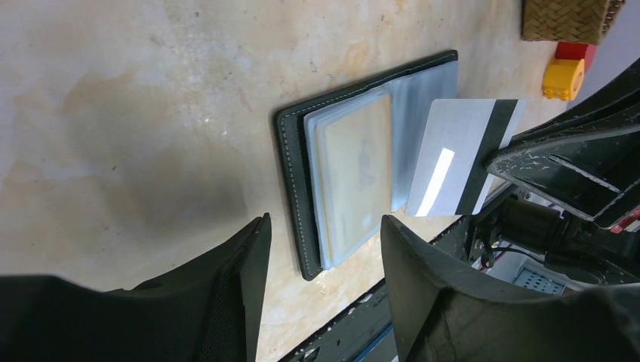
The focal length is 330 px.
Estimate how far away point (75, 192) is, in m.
0.102
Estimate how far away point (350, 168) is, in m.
0.178
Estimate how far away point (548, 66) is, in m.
0.406
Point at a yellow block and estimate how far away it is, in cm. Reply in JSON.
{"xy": [565, 71], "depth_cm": 39.4}
